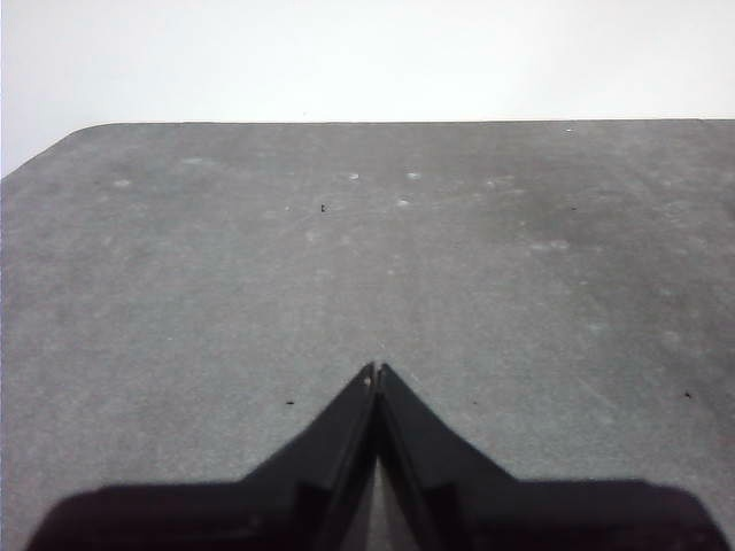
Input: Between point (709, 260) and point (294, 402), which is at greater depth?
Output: Point (709, 260)
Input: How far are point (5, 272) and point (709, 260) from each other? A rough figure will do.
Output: ~21 inches
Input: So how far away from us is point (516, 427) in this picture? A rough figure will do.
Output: ~10 inches
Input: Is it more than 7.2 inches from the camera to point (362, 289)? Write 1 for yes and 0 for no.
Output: 1
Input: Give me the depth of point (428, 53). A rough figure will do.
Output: ~26 inches
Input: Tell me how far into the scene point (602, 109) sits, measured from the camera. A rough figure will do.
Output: ~28 inches
